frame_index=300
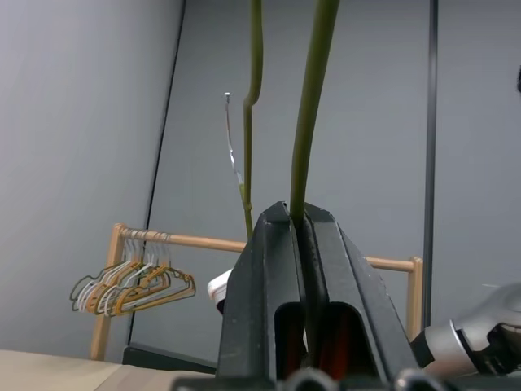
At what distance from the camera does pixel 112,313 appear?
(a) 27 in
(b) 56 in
(a) 27 in
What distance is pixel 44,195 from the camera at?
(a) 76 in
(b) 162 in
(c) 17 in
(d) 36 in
(d) 36 in
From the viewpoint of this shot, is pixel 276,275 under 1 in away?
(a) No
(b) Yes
(a) No
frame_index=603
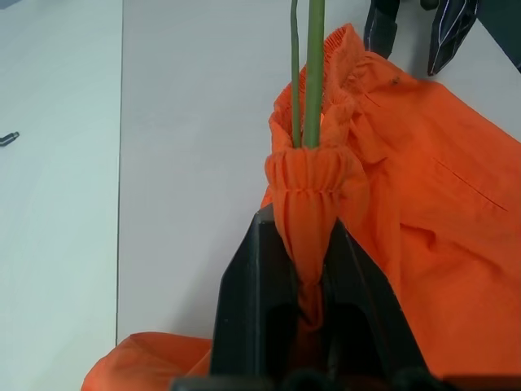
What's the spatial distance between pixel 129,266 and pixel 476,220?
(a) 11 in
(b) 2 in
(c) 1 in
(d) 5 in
(a) 11 in
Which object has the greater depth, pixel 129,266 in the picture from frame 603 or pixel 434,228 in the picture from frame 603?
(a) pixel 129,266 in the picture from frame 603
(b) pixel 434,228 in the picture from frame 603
(a) pixel 129,266 in the picture from frame 603
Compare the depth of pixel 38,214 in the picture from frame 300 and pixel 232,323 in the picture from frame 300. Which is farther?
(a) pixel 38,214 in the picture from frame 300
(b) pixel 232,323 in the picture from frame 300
(a) pixel 38,214 in the picture from frame 300
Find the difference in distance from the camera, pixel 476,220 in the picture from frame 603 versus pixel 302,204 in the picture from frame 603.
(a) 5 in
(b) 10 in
(a) 5 in
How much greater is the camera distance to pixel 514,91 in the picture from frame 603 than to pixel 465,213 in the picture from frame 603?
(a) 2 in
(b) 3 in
(a) 2 in
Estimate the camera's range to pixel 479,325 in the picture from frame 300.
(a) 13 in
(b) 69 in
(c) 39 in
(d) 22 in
(a) 13 in
